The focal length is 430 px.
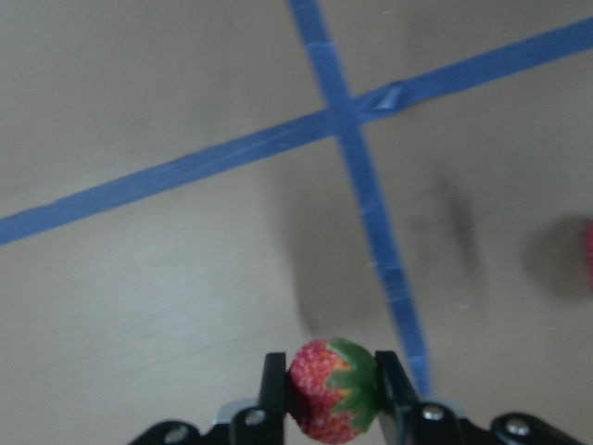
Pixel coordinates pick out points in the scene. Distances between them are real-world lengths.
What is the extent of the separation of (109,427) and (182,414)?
0.034m

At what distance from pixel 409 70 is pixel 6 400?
8.51 inches

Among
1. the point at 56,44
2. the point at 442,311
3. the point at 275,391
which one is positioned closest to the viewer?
the point at 275,391

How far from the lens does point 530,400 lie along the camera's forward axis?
18.3 cm

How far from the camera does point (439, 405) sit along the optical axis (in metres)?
0.116

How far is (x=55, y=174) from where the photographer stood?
164 mm

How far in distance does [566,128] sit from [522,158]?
18mm

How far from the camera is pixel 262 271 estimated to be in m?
0.171

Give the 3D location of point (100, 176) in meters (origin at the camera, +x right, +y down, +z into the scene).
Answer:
(-0.075, -0.018, 0.164)

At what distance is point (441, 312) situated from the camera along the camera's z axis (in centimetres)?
17.4

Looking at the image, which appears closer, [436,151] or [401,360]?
[436,151]

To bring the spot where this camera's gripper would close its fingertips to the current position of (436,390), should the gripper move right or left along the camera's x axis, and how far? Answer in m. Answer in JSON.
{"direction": "right", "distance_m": 0.047}

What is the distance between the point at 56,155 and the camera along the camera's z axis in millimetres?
162

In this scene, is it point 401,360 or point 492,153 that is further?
point 401,360

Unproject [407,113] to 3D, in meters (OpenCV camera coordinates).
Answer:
(0.040, -0.040, 0.156)

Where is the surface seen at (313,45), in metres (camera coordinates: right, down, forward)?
(0.006, -0.063, 0.151)

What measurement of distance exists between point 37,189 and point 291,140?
0.327 feet

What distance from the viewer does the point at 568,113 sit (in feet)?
0.509

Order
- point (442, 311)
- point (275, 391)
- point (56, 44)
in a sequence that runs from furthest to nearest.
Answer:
point (442, 311) > point (56, 44) > point (275, 391)

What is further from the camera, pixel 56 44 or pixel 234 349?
pixel 234 349

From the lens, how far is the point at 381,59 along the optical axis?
0.499 feet

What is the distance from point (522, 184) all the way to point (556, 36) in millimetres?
52

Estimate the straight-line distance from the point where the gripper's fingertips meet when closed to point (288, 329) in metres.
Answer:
0.027

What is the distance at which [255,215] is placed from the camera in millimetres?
166

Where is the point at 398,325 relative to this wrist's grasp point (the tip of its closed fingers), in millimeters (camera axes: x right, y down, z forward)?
(29, -16, 15)

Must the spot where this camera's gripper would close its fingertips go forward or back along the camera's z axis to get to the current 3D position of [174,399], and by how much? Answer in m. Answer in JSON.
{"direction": "forward", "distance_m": 0.025}

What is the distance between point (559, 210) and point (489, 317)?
49mm
